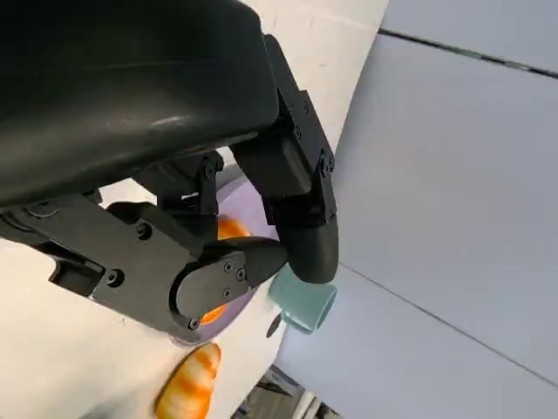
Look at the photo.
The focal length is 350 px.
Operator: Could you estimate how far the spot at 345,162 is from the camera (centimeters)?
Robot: 57.2cm
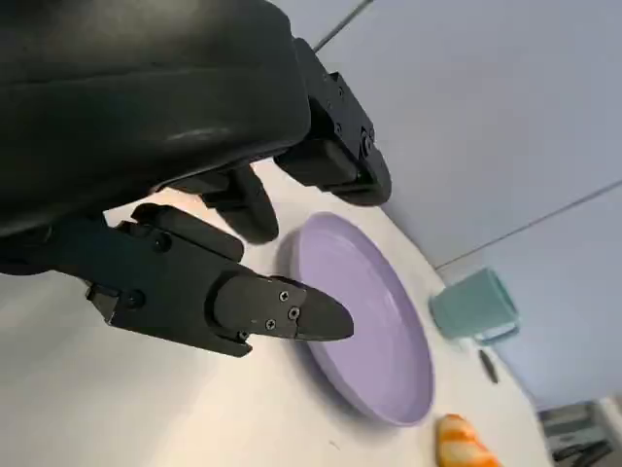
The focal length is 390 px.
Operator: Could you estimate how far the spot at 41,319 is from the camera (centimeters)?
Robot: 15.5cm
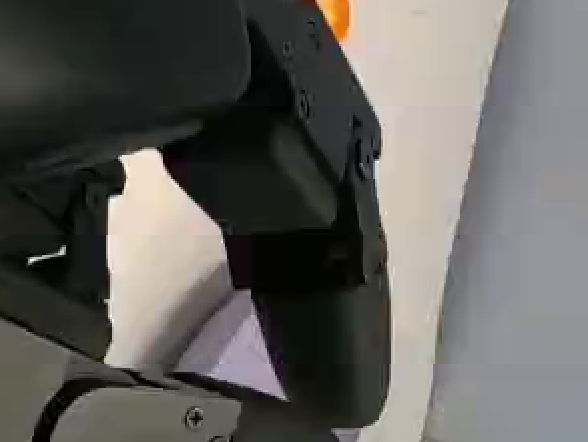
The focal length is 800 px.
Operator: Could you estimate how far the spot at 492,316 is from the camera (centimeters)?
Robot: 58.6cm
